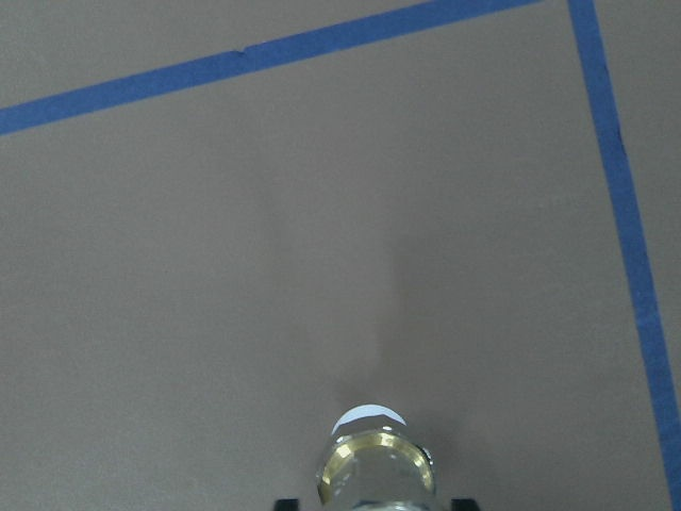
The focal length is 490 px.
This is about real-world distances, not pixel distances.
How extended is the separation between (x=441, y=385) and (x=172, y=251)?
12.4 cm

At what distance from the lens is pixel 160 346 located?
0.672 ft

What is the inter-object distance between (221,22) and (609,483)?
24.9 cm

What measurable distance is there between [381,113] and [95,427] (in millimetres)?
176

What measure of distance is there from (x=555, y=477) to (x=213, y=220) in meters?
0.180

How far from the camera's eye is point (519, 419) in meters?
0.207

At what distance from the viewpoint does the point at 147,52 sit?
196 mm

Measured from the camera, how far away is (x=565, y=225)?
7.92 inches

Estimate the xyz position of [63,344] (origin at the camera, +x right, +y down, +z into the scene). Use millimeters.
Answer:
(-115, 36, 205)

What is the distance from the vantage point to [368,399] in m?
0.207

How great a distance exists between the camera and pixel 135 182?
0.656 feet

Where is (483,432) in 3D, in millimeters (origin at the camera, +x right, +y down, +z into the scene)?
(60, 74, 208)

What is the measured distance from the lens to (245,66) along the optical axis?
0.197m

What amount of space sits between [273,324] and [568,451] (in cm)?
13.5

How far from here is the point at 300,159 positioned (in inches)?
7.86

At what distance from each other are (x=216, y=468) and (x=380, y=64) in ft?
0.591

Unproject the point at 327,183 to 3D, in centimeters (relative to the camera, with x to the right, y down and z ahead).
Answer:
(-0.5, -3.0, 20.0)

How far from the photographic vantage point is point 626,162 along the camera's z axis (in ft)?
0.653
